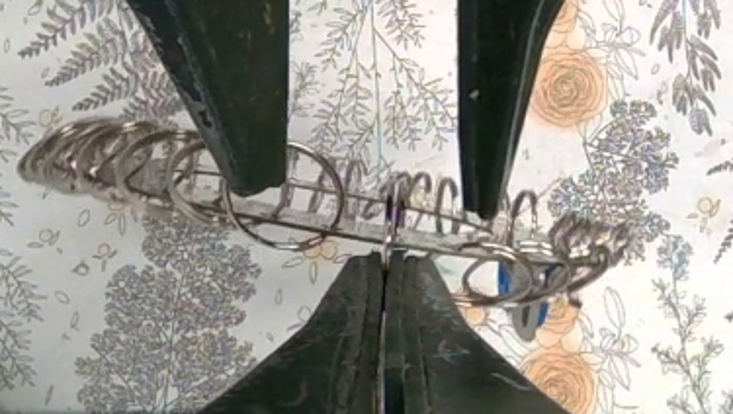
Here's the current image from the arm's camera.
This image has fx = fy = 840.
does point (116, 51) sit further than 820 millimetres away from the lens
no

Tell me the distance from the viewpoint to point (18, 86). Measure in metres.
0.410 metres

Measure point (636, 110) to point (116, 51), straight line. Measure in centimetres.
25.6 centimetres

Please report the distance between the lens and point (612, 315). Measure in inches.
16.0 inches

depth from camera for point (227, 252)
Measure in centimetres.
40.8 centimetres

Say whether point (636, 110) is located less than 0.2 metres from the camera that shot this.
no

